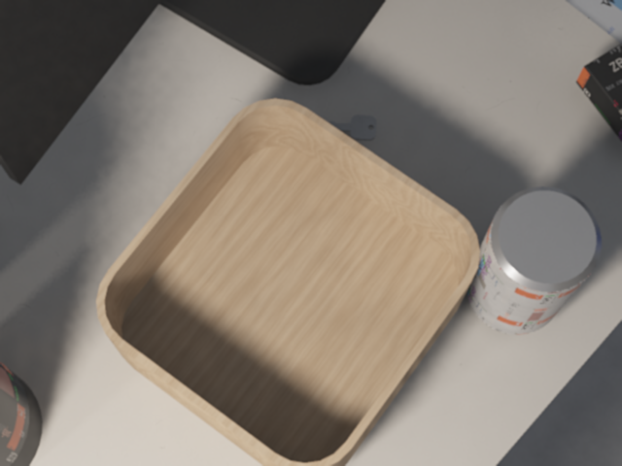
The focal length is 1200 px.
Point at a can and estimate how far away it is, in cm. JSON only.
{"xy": [534, 259], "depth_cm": 70.4}
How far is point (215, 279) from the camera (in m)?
0.824
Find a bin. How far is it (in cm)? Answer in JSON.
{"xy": [289, 286], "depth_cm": 82.2}
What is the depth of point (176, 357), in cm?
80.7
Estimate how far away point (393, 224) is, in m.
0.836
